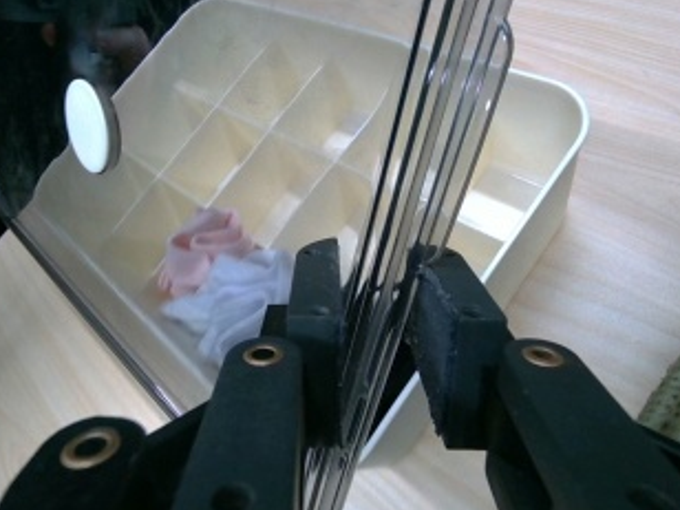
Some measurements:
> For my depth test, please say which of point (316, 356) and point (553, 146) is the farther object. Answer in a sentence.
My answer is point (553, 146).
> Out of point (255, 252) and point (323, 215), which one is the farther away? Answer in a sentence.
The farther one is point (323, 215).
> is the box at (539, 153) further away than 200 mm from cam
yes
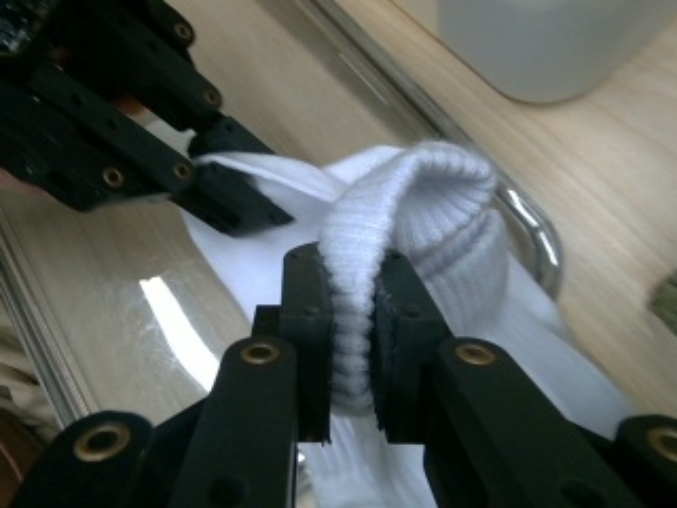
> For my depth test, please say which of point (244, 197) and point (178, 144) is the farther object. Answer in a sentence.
My answer is point (178, 144).
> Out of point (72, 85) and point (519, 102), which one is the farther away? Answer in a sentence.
The farther one is point (519, 102).
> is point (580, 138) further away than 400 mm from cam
no
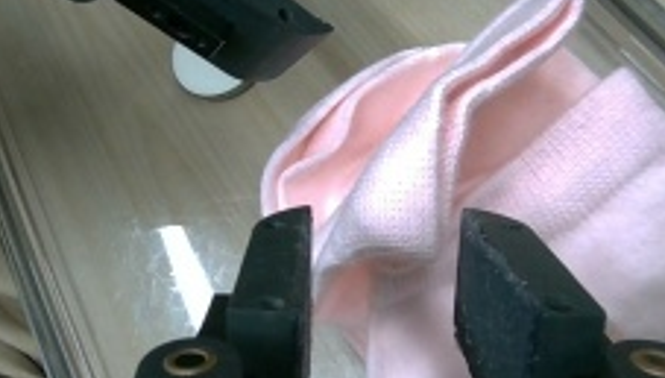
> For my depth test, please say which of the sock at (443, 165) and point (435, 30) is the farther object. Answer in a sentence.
My answer is point (435, 30).
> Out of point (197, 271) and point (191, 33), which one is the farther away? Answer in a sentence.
The farther one is point (197, 271).
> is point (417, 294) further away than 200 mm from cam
no
